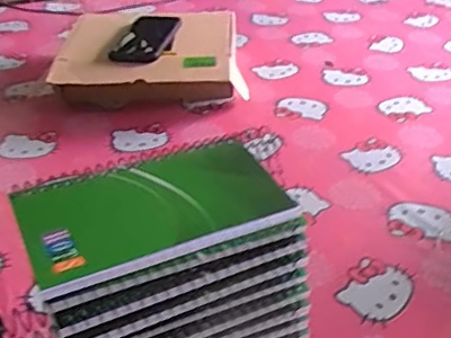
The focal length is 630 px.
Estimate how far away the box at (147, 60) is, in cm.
103.4
